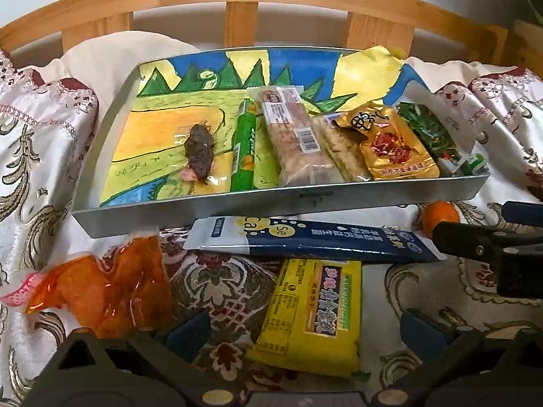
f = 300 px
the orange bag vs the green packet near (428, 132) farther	the green packet
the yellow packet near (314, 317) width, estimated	5 cm
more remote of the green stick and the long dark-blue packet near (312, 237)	the green stick
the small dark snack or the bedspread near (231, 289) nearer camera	the bedspread
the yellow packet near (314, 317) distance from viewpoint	15 cm
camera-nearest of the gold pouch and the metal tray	the metal tray
